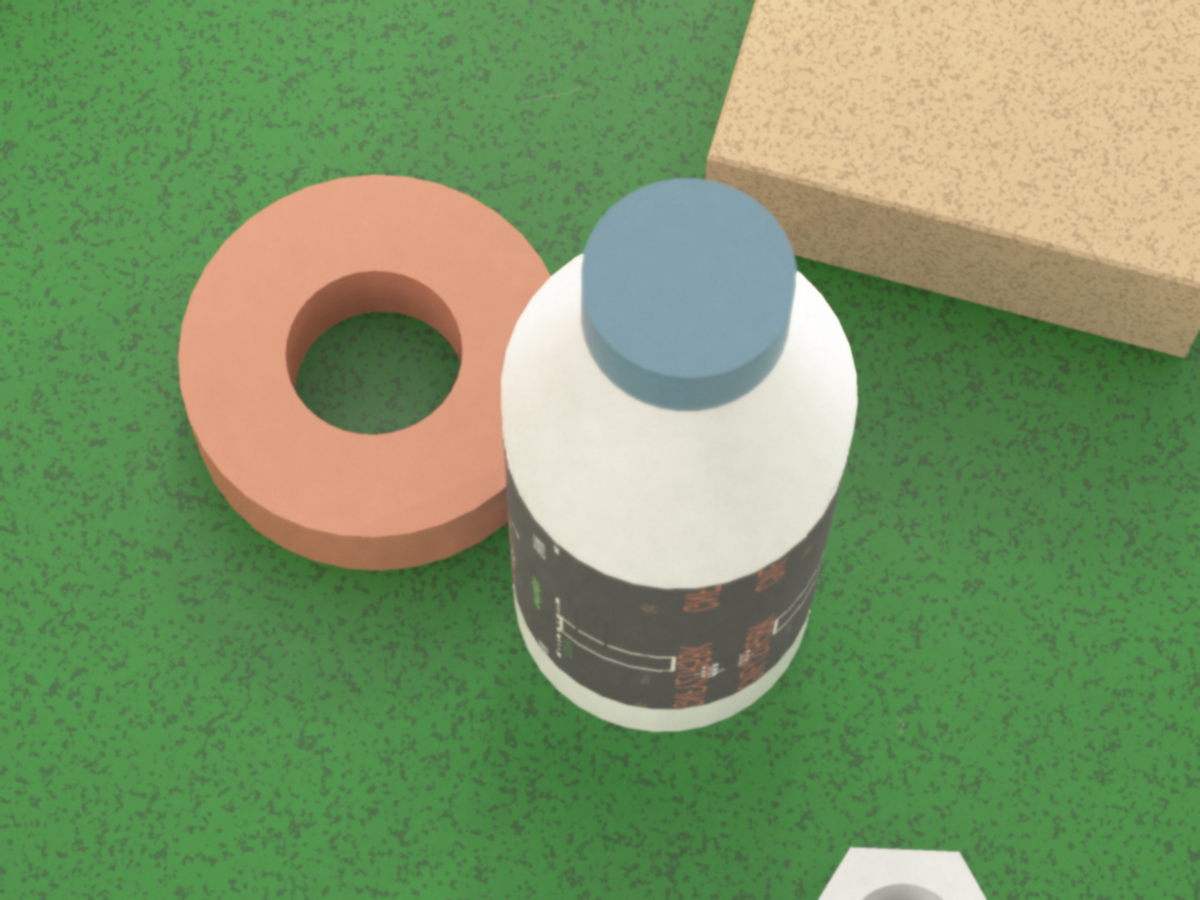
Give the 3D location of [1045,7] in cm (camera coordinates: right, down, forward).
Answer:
(8.2, -8.1, 55.6)

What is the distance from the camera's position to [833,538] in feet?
1.820

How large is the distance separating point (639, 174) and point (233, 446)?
9.8 cm

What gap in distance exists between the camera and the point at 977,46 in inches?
21.80

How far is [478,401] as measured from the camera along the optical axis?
543 millimetres

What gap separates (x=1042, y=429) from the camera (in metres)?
0.562

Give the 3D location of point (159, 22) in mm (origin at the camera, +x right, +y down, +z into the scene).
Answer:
(-86, -83, 591)

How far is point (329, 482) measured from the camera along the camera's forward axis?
538 mm

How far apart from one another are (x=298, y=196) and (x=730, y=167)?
8.0 cm

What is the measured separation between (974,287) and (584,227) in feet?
0.245

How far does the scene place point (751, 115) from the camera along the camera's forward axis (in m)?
0.548

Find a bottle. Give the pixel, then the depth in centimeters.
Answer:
(673, 458), 43.5 centimeters

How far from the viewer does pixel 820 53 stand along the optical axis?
1.814 feet

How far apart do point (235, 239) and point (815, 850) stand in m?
0.152

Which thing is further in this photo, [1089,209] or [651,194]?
[1089,209]

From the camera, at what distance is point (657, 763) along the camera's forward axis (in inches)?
21.26
